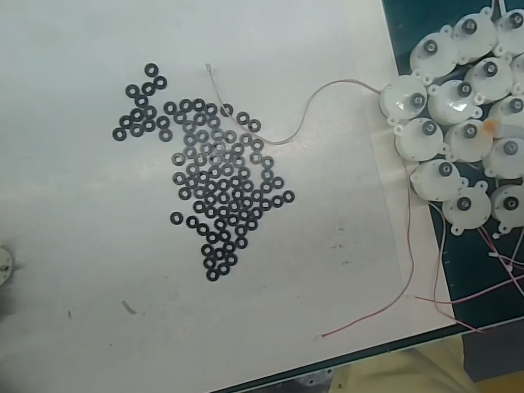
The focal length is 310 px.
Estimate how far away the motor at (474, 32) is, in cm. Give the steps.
Edge pixels: (469, 14), (478, 59)
Physical size ≈ 3.5 cm
Size in the image = √((478 - 469)² + (59 - 14)²) = 46 px
Distance = focal length × physical size / size in the image = 310 × 3.5 / 46 = 23.6 cm
